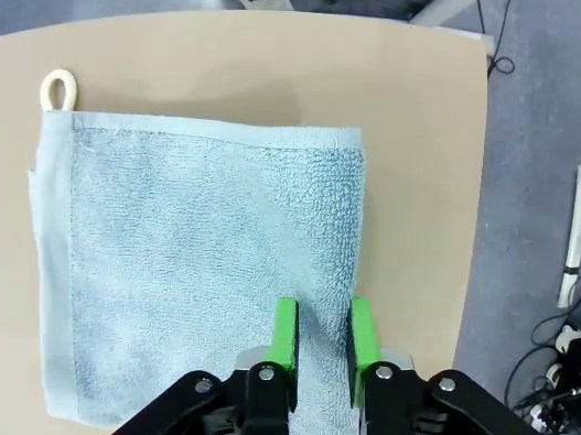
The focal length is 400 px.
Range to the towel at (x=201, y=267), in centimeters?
Roughly 17.1 cm.

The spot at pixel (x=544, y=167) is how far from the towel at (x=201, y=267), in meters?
Roughly 1.253 m in a straight line.

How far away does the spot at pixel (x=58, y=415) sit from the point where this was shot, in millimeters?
Roughly 180 mm.

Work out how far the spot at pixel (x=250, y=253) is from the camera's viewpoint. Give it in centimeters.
About 16.8 cm.

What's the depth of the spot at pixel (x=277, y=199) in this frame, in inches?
6.1 in or so.

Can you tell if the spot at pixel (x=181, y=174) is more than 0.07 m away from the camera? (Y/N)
Y

